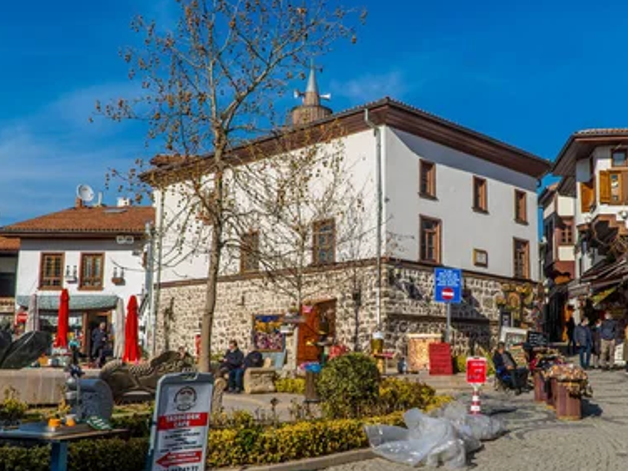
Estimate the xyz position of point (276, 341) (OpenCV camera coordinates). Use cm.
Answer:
(-133, 379, 2645)

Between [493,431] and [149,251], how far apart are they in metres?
25.8

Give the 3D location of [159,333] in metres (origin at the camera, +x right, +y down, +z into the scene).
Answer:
(-6.68, 4.26, 32.62)

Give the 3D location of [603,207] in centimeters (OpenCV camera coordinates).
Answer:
(1209, -116, 2992)

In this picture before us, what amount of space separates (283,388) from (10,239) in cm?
3265

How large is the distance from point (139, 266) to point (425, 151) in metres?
20.0

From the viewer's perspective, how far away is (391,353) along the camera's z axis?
865 inches

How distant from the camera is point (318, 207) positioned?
26.0m

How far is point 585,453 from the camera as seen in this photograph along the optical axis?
956 centimetres

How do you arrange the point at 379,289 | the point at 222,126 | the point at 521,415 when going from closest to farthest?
the point at 222,126 < the point at 521,415 < the point at 379,289

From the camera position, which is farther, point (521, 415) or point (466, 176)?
point (466, 176)

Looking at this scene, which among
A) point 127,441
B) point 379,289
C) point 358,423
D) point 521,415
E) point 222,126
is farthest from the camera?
point 379,289

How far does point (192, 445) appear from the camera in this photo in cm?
709

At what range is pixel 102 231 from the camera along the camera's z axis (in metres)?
40.3

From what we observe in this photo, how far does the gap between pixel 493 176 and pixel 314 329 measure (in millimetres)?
9628

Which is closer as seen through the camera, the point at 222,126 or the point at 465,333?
the point at 222,126

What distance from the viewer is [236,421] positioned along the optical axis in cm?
934

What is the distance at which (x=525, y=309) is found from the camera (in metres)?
28.6

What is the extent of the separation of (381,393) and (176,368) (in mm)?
5092

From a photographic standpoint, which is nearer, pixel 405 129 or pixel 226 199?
pixel 226 199

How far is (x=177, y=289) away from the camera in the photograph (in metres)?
32.0

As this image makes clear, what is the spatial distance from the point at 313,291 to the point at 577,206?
15.3 m

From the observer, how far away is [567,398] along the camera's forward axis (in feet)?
41.6
